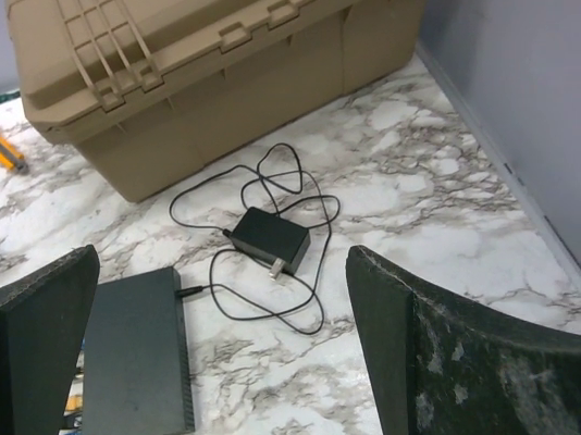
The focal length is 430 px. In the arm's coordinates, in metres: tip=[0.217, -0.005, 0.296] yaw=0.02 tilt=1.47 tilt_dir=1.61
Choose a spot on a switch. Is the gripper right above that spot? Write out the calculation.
Switch: pixel (135, 356)
Where the gripper would land: (306, 396)
Offset right in the image ~ -0.157 m
Offset up in the image ~ 0.040 m
Image right, in the arm's axes = (cos(yaw), sin(yaw)) = (cos(0.02), sin(0.02)) = (1.000, 0.020)
Image up, in the arm's axes = (-sin(yaw), cos(yaw)) = (-0.020, 1.000)
Move = offset right * image right + offset up * image up = -0.157 * (1.000, 0.020) + 0.040 * (-0.020, 1.000) = (-0.158, 0.037) m
Target = tip + move = (0.217, -0.005) + (-0.158, 0.037) = (0.059, 0.032) m
Distance to move = sqrt((-0.158)**2 + 0.037**2) = 0.162 m
Lined up (within 0.02 m)? 0.162 >= 0.02, so no
